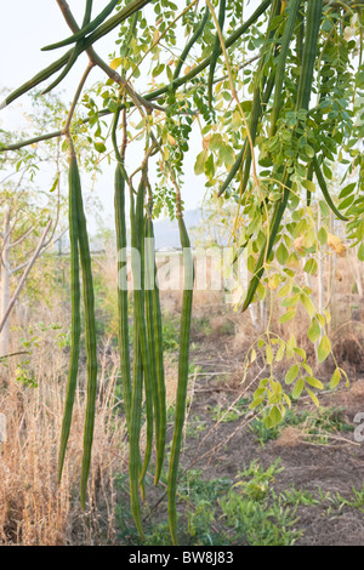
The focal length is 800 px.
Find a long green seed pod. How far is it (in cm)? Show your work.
Location: (90, 334)
Endpoints: (73, 157), (83, 506)
Apparent span = √((83 - 73)² + (506 - 157)²) = 349 px
Physical span ≈ 44.0 cm
Distance from the camera = focal length × physical span / apparent span = 800 × 44.0 / 349 = 100.9 cm
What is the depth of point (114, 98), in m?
1.04
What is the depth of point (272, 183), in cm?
102.7
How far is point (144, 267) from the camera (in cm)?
101.8
